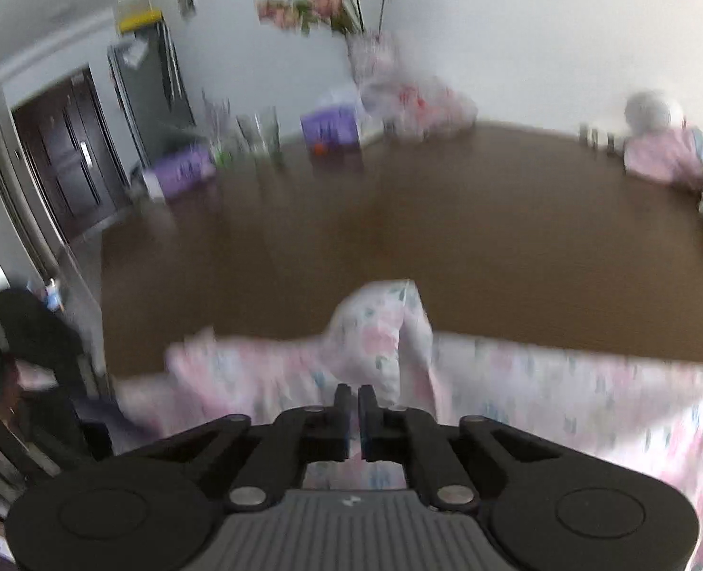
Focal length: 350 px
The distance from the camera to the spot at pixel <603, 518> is 3.9 cm.
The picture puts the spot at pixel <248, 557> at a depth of 3.8 cm.
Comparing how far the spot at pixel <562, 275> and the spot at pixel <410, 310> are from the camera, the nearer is the spot at pixel <410, 310>.
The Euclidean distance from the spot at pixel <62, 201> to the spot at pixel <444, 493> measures 457.0 cm.
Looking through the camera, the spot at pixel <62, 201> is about 300.0 cm away.
